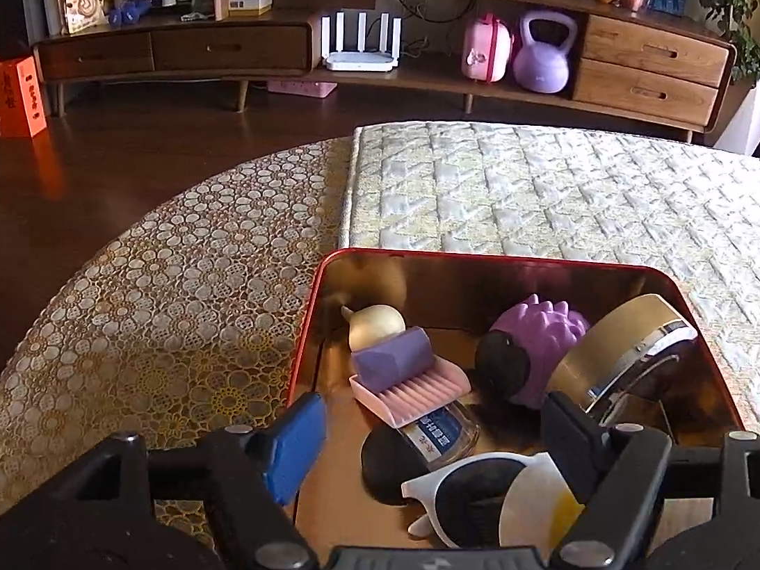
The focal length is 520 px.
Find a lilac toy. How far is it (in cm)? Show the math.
Location: (535, 334)
Endpoints: (497, 393), (553, 303)
Apparent size = √((553 − 497)² + (393 − 303)²) = 106 px
Real size ≈ 4.8 cm
Depth = focal length × real size / apparent size = 520 × 4.8 / 106 = 23.5 cm
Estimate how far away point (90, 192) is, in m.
1.25
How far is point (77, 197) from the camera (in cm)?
124.2
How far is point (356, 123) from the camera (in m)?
1.65
